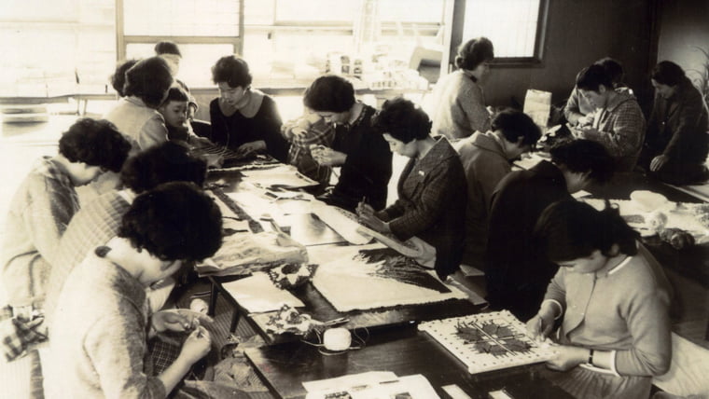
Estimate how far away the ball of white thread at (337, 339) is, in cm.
251.8
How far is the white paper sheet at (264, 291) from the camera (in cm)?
296.3
